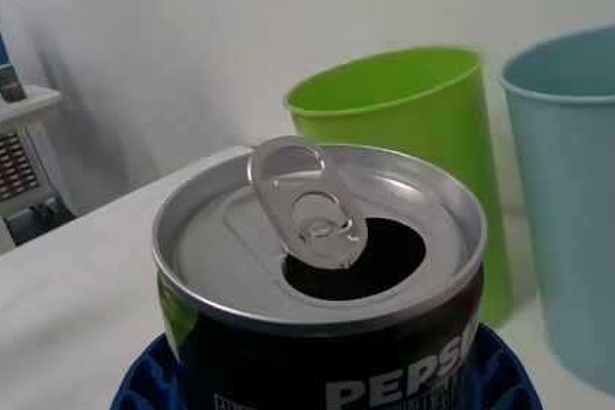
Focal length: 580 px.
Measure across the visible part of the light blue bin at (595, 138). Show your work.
Physical size ≈ 25.7 cm
Edge pixels: (588, 31), (588, 381)
Apparent size = 381 - 31 = 350 px
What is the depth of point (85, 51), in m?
1.654
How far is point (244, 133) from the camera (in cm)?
108.7
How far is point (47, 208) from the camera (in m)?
2.991
